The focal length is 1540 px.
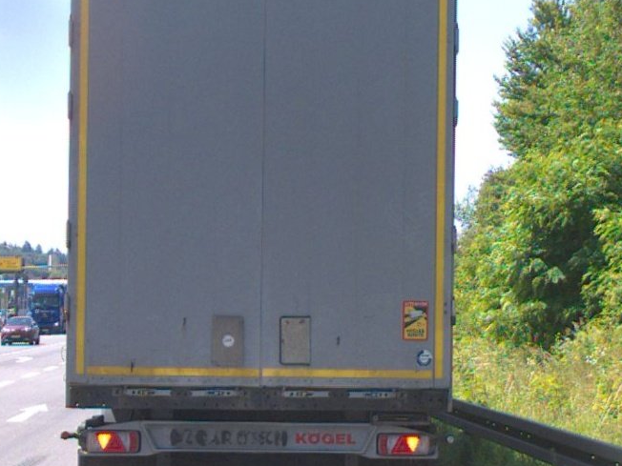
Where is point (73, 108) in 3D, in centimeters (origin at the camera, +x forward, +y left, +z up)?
(1004, 154, 77)

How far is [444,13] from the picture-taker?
1029 cm

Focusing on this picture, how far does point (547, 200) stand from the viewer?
30.8 meters

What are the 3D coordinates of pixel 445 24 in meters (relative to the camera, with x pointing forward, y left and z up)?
(10.24, -0.88, 1.30)

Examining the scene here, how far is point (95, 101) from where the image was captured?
10039 mm

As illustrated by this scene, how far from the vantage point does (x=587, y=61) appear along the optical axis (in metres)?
41.0

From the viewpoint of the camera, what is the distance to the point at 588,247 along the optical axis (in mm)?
30812

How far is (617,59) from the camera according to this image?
3905 centimetres

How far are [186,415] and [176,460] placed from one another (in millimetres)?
1820

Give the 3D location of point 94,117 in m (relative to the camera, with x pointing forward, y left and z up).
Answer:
(10.05, 1.41, 0.71)

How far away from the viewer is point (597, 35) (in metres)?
40.3

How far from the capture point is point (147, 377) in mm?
9994

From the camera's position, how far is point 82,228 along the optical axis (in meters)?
10.0

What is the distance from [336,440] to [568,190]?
21377mm
